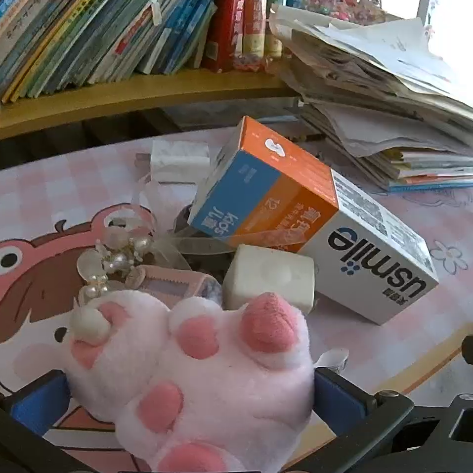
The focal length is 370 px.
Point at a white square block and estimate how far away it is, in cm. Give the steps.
Pixel: (269, 278)
Edge pixels: (225, 276), (314, 281)
Apparent span = √((314 − 225)² + (281 − 276)²) = 89 px
Actual span ≈ 4.5 cm
Distance from the camera = focal length × actual span ÷ apparent span = 370 × 4.5 ÷ 89 = 18.7 cm
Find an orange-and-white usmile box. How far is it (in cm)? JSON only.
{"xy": [314, 219], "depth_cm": 17.3}
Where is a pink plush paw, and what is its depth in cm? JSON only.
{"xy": [205, 362], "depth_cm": 12.3}
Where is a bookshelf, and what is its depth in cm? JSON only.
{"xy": [42, 41], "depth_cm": 32.9}
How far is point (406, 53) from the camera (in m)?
0.383
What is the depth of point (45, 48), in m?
0.336
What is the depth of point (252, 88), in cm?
41.4
